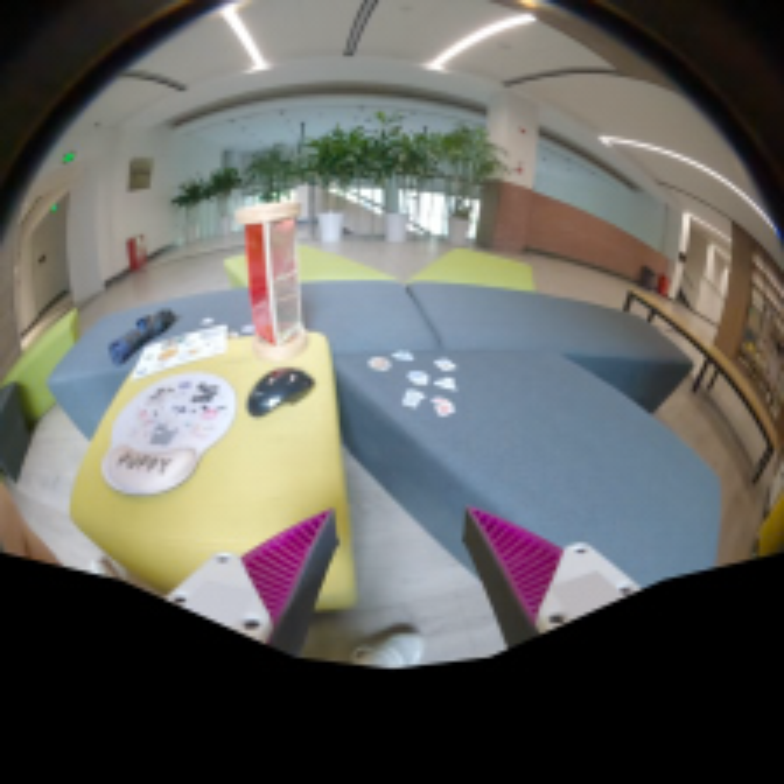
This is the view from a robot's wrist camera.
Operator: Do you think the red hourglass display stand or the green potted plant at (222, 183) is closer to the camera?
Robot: red hourglass display stand
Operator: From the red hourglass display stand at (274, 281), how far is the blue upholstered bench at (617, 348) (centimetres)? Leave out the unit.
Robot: 94
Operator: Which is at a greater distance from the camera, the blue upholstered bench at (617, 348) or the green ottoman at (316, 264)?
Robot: green ottoman
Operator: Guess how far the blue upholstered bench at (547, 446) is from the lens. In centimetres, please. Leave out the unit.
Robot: 40
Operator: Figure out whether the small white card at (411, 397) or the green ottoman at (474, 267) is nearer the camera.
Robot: small white card
